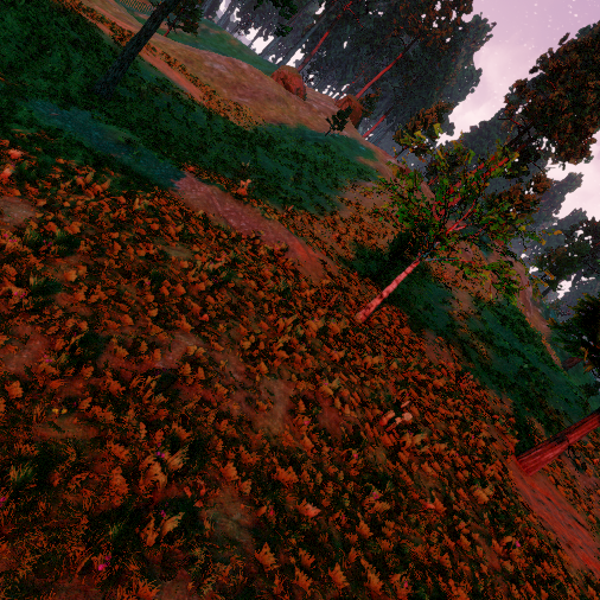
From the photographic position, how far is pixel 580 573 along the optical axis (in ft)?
29.1

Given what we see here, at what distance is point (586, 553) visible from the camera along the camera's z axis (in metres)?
10.0

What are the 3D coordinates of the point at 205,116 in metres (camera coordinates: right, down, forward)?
(-6.26, -12.36, 26.05)

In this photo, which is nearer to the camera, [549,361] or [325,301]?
[325,301]

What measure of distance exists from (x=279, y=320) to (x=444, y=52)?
70595 mm

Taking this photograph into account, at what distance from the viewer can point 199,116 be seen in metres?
25.7

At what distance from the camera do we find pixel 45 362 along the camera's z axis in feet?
19.4

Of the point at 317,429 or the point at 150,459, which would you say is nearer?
the point at 150,459

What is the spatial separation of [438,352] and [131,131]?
17.2 m

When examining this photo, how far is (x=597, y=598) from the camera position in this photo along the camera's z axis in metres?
8.42

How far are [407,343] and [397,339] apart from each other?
1.95ft

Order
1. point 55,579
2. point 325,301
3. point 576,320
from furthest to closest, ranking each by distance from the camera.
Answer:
1. point 325,301
2. point 576,320
3. point 55,579

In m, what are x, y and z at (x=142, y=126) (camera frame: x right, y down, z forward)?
(-8.15, -9.10, 20.42)

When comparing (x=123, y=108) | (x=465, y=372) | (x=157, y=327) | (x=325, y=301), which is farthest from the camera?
(x=123, y=108)

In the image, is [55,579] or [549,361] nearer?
[55,579]

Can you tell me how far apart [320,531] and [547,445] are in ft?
31.3

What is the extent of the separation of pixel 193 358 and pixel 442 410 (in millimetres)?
7723

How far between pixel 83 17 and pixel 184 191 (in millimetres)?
17862

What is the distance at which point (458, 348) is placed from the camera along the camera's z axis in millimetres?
17393

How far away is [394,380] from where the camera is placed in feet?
35.2

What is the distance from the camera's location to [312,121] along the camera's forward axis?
4301 centimetres

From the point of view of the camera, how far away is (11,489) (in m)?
4.40

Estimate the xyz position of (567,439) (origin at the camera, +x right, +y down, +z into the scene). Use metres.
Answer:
(8.26, 4.29, 11.20)
